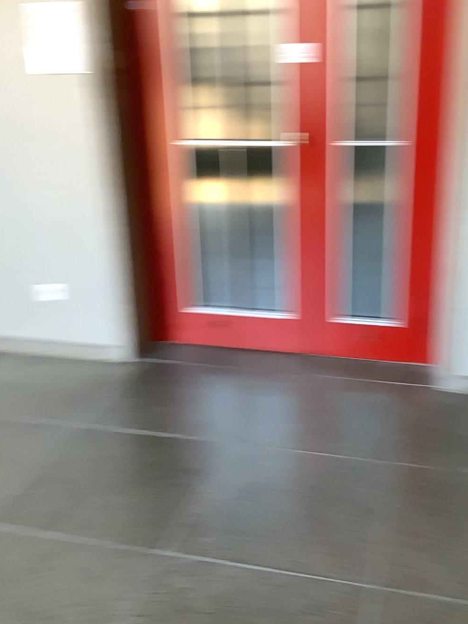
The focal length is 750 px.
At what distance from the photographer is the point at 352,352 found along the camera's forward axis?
12.3 ft

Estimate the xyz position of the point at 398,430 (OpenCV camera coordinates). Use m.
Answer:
(0.67, 0.48, 3.06)

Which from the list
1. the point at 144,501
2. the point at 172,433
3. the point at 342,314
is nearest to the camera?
the point at 144,501

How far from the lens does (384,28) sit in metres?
3.18

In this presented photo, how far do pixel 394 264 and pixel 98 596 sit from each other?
1995 mm

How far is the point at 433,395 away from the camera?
11.0ft

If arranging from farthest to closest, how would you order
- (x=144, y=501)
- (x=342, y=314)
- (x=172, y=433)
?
(x=342, y=314), (x=172, y=433), (x=144, y=501)

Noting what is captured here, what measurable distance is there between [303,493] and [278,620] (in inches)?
24.2

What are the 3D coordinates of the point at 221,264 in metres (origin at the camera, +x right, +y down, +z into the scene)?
(-0.06, -0.24, 3.85)

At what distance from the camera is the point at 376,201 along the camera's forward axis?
3.45m

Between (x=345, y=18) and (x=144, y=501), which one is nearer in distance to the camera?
(x=144, y=501)

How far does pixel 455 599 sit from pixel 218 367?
1.81 m

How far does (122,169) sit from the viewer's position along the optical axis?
366cm

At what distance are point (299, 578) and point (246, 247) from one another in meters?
1.87

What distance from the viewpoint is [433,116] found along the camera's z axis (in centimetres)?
305

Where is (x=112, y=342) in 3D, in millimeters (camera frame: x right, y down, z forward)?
(-635, 158, 3954)

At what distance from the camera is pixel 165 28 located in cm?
338

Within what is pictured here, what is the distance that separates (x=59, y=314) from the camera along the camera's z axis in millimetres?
3907

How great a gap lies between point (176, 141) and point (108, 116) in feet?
1.22

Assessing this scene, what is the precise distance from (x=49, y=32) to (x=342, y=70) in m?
1.32

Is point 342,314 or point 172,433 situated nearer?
point 172,433

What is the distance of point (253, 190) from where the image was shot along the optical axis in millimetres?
3602
